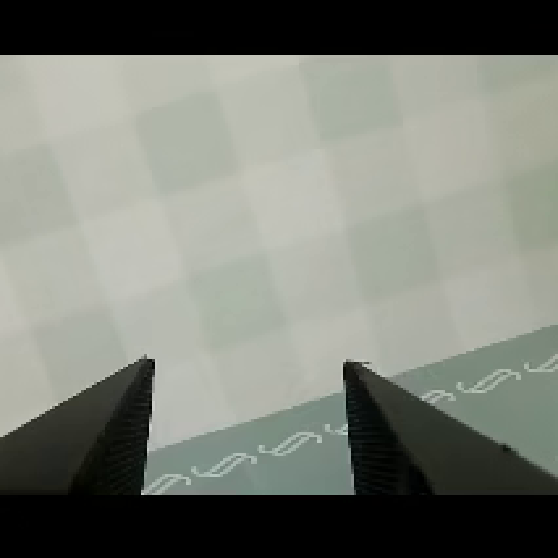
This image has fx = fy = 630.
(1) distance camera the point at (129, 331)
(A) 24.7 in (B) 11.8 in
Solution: (B) 11.8 in
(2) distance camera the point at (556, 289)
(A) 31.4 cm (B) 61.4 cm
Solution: (A) 31.4 cm
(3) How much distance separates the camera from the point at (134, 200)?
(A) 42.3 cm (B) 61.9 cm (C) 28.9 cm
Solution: (C) 28.9 cm
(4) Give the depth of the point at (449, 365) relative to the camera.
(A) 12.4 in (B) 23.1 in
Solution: (A) 12.4 in
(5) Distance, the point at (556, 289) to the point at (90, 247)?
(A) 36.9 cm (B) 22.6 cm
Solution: (B) 22.6 cm
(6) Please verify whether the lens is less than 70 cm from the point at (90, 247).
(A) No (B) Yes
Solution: (B) Yes
